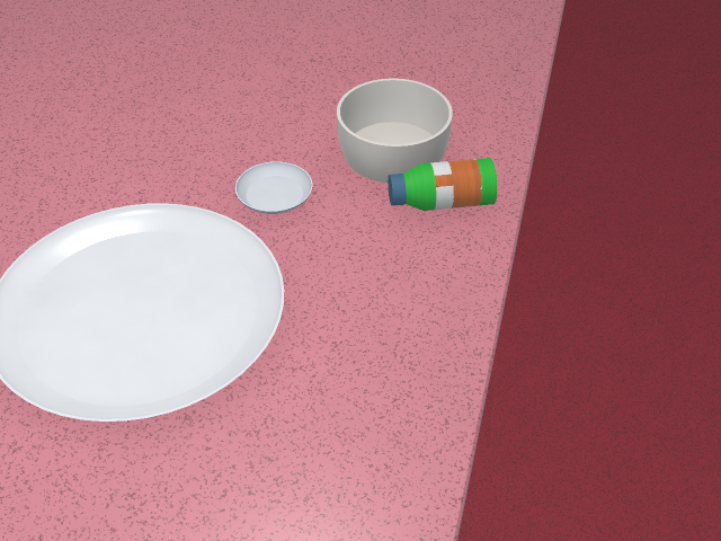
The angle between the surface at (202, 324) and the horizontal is 0°.
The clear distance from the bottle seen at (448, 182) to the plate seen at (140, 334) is 13 cm.
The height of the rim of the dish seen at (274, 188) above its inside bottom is 1 cm.
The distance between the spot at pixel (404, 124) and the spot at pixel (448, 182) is 15 cm.
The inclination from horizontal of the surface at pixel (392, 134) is 0°.
